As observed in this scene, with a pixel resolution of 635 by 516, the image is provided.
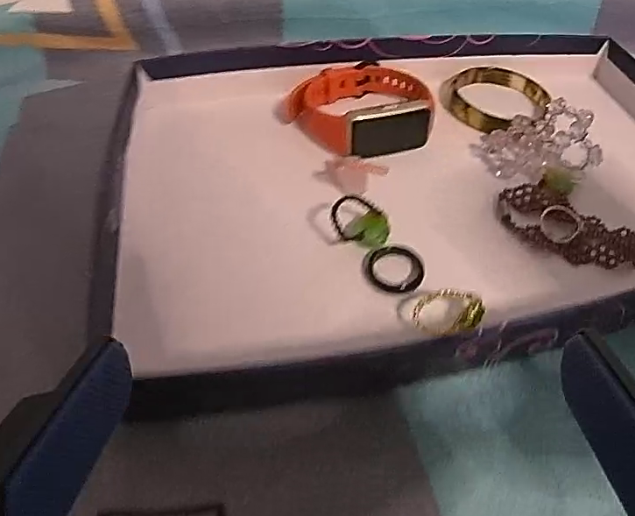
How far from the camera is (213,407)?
163mm

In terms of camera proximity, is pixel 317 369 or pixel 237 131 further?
pixel 237 131

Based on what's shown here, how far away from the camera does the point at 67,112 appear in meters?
0.28

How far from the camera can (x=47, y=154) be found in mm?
251

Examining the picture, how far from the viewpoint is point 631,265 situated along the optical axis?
20.9 centimetres

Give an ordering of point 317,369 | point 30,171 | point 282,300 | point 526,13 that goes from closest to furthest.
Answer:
1. point 317,369
2. point 282,300
3. point 30,171
4. point 526,13

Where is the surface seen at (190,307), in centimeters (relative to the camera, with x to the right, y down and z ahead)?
(-4.7, 1.9, 19.5)

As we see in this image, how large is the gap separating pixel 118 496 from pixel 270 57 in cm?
22.3

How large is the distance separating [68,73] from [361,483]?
0.32 meters

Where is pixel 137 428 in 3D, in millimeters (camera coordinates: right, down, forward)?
(-59, 57, 164)

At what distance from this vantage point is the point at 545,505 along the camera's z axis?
14.8 centimetres

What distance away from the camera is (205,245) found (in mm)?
215

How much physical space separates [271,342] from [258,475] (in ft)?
0.16

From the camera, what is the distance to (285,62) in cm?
27.6

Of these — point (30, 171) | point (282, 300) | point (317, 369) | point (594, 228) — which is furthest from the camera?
point (30, 171)

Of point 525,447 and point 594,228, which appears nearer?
point 525,447

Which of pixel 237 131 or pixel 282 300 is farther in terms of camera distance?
pixel 237 131

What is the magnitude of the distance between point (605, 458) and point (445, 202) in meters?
0.16

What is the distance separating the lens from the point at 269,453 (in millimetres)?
162

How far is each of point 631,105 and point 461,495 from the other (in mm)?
263

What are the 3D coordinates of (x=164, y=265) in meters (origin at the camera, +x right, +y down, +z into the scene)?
(-0.060, 0.004, 0.207)

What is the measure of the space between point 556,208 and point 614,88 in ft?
0.47

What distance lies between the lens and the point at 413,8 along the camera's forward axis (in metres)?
0.34
